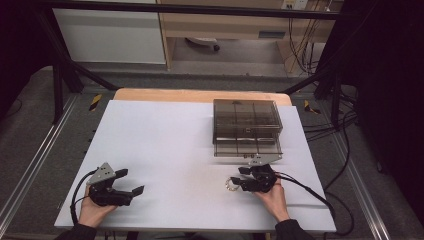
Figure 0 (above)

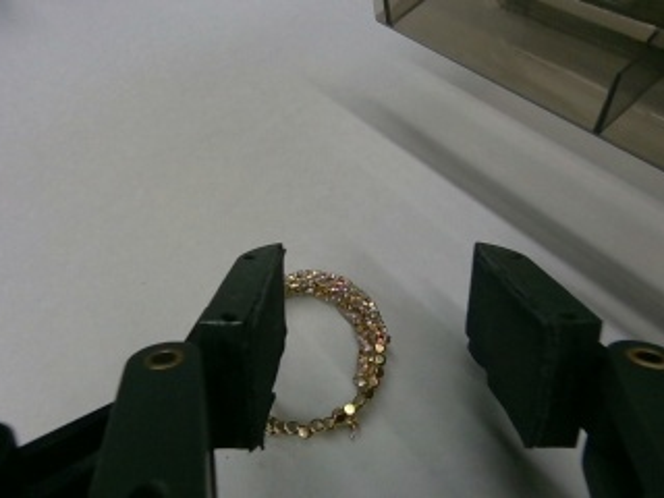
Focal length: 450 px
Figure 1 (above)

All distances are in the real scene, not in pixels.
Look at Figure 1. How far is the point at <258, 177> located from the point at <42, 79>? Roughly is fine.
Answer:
14 cm
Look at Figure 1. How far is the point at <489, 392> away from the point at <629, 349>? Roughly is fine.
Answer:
5 cm
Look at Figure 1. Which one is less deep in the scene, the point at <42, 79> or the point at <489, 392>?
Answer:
the point at <489, 392>
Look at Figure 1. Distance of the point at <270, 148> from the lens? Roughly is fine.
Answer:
17 cm
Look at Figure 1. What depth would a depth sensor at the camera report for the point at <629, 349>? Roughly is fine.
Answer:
7 cm
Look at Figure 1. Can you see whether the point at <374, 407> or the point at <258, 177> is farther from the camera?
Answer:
the point at <258, 177>
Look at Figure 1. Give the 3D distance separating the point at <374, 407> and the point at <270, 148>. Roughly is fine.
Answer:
10 cm
